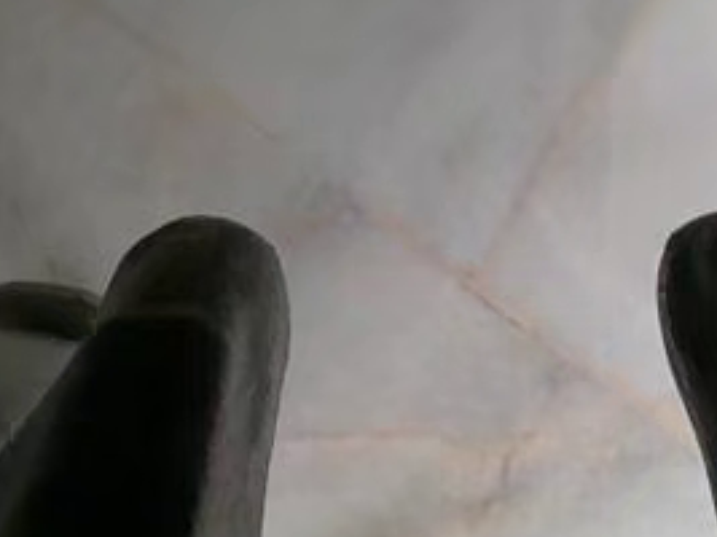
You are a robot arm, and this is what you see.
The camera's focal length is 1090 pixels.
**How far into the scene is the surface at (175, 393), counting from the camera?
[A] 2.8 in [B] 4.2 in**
[A]

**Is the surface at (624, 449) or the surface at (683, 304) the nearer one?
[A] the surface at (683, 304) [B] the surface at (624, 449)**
[A]

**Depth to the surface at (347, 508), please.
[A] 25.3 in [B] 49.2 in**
[A]

